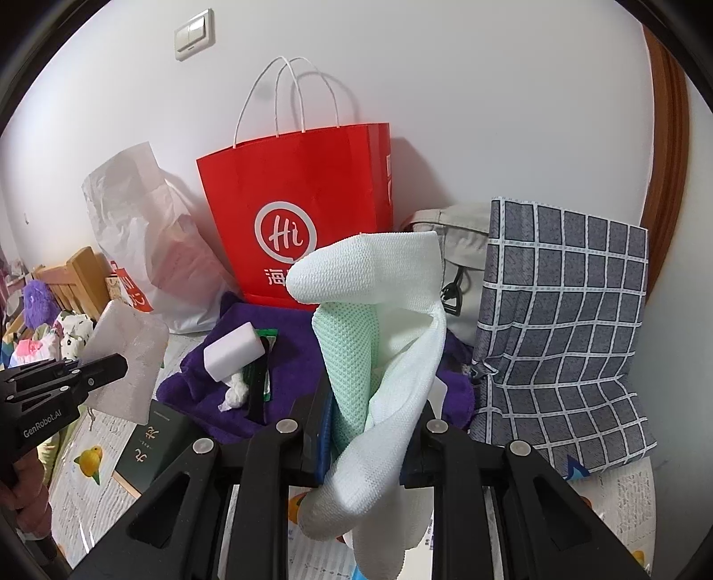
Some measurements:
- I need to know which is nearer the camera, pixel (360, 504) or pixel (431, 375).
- Pixel (360, 504) is in front.
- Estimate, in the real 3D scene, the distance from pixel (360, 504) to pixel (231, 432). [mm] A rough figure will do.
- roughly 279 millimeters
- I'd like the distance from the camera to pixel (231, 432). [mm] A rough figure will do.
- Estimated at 272 millimeters.
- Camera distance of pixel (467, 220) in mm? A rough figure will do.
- I'd say 278 millimeters.
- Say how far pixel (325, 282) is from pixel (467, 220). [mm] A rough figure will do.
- About 244 millimeters apart.
